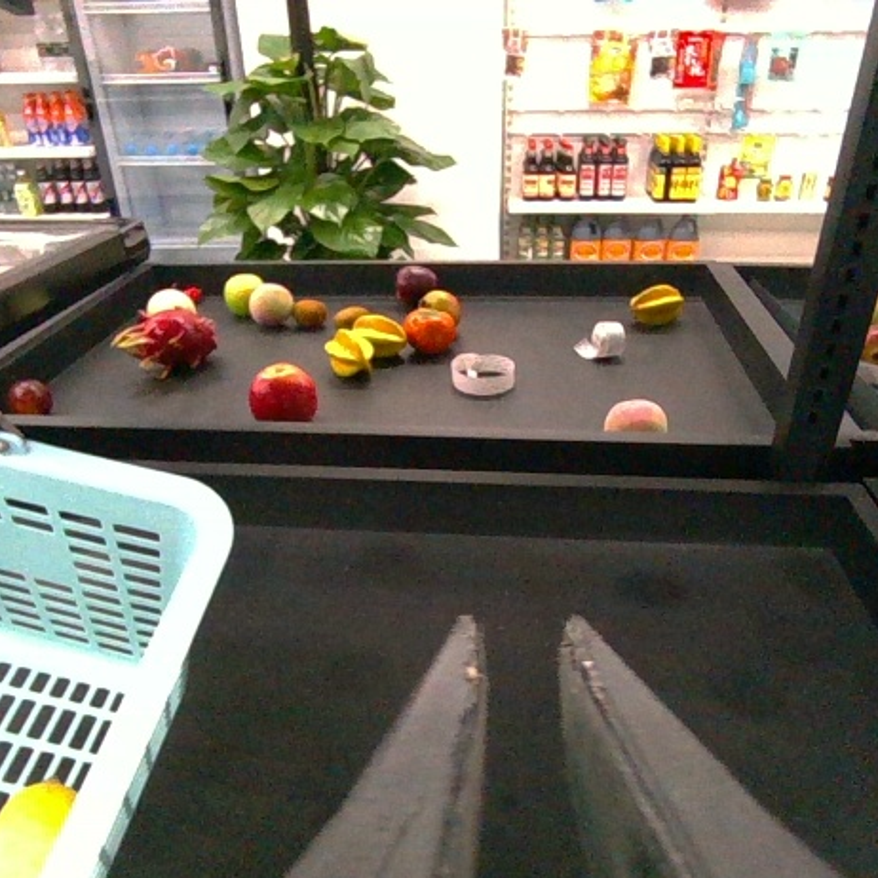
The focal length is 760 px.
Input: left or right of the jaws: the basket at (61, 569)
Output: Looks like left.
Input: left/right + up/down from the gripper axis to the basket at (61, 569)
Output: It's 24.3cm to the left and 21.8cm down in the gripper's frame.
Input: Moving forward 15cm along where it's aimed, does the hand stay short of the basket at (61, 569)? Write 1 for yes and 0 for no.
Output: 1
